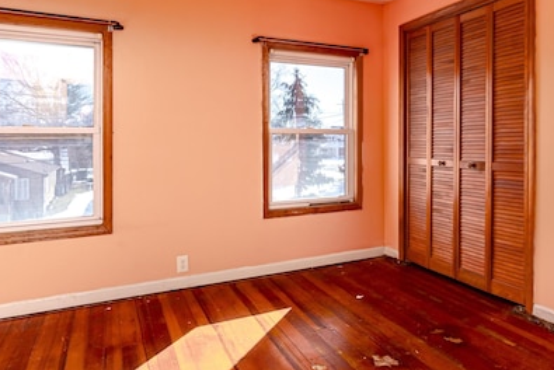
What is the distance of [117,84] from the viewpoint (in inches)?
134

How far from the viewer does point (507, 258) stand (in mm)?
2918

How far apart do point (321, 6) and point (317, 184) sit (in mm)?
1660

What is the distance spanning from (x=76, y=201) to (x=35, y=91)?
812mm

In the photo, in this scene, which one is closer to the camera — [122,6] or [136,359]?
[136,359]

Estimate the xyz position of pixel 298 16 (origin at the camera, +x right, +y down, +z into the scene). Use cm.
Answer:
(21, -152, 388)

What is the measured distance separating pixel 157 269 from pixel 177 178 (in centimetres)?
74

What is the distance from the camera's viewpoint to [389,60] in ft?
13.7

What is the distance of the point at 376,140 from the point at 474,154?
1.23m

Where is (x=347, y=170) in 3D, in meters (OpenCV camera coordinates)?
(0.72, -0.15, 4.25)

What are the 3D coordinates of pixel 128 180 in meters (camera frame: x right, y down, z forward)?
(-1.11, -0.04, 3.46)

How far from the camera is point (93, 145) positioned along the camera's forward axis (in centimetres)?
342

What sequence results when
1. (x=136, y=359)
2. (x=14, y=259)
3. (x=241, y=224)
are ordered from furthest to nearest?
(x=241, y=224), (x=14, y=259), (x=136, y=359)

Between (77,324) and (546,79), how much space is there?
3467 millimetres

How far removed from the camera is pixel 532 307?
2706 millimetres

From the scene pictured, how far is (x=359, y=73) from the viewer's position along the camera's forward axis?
4.14 metres

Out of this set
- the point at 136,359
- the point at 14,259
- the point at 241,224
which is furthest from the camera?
the point at 241,224

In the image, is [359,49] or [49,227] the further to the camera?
[359,49]

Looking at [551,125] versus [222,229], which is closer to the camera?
[551,125]

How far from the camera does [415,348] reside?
239cm

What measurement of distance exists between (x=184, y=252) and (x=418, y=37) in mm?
2805

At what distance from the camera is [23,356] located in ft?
8.65

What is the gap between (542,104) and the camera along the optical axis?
2.59 meters
